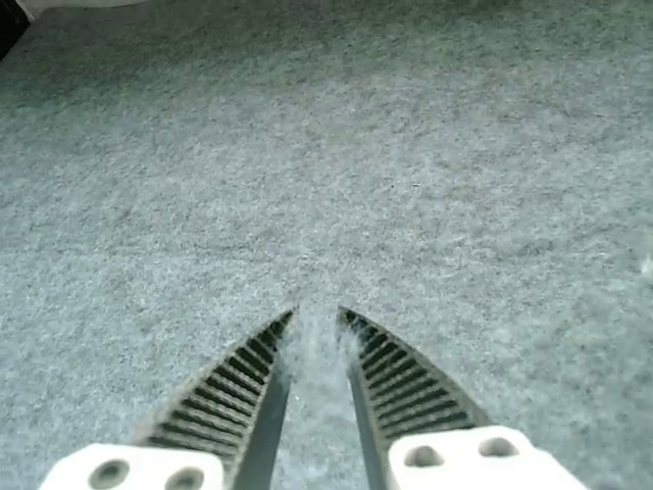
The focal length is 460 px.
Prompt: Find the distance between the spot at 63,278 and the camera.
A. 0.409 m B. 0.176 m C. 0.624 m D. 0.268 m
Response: D. 0.268 m

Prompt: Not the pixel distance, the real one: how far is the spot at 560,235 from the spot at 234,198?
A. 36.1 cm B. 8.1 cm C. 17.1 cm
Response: C. 17.1 cm

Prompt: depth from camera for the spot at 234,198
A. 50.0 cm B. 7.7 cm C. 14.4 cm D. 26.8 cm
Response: D. 26.8 cm

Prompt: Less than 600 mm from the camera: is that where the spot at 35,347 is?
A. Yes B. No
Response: A. Yes

